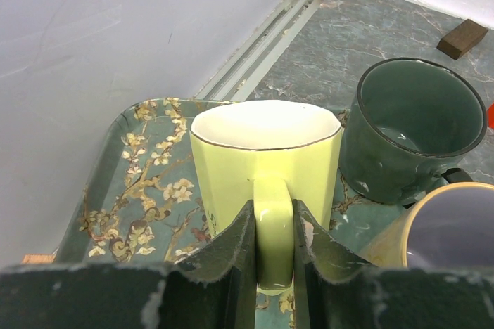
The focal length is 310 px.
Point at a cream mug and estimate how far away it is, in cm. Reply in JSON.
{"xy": [267, 164], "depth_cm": 13.3}
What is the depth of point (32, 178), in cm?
23.7
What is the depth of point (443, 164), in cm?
19.3
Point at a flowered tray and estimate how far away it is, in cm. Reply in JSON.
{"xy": [139, 219], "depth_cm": 25.4}
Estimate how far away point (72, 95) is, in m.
0.236
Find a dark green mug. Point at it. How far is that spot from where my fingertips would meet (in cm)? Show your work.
Where the fingertips would meet: at (275, 207), depth ≈ 14.9 cm
Dark green mug: at (416, 116), depth ≈ 26.5 cm
Forward = object depth − fingertip depth = 26.5 − 14.9 = 11.6 cm
Right of the fingertips ≈ 12.2 cm
Down from the fingertips ≈ -6.5 cm
Total distance = √(forward² + right² + down²) = √(11.6² + 12.2² + (-6.5)²) = 18.0 cm
